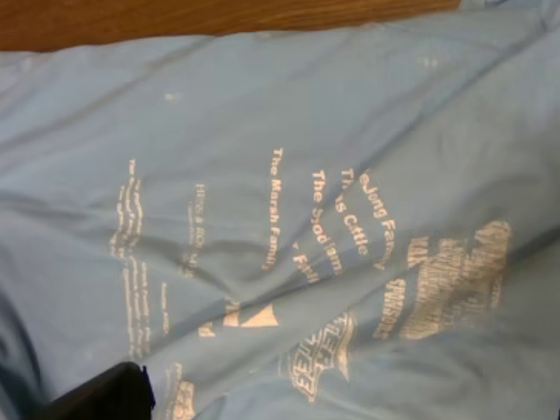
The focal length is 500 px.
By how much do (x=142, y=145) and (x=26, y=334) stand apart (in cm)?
21.1

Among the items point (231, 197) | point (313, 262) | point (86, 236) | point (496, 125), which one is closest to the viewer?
point (496, 125)

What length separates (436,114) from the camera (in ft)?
0.950

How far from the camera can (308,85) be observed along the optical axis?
32.8cm

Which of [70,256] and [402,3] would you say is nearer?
[402,3]

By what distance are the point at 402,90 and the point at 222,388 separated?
24.9 cm

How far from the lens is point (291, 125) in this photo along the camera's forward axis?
33.7 centimetres

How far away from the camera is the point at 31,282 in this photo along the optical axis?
0.458 meters

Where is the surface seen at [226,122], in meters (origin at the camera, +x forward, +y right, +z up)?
(0.359, -0.035, 0.062)

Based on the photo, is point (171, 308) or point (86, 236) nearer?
point (171, 308)

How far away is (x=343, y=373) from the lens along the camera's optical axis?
0.334 m

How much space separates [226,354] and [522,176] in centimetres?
23.7

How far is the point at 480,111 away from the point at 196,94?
198 mm

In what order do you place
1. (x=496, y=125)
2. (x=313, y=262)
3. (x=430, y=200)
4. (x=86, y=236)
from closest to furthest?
(x=496, y=125) < (x=430, y=200) < (x=313, y=262) < (x=86, y=236)

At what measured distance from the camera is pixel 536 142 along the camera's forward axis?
26.3 cm

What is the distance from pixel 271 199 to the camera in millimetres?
348

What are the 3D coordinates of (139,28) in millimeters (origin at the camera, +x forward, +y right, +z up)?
(387, -102, 134)

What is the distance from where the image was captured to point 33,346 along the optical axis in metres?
0.471

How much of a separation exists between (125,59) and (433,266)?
0.893 feet

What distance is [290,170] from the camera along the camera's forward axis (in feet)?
1.116

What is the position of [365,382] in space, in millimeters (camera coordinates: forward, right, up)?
(327, 57, -115)

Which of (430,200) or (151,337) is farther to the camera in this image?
(151,337)

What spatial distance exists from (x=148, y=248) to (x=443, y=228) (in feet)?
0.738
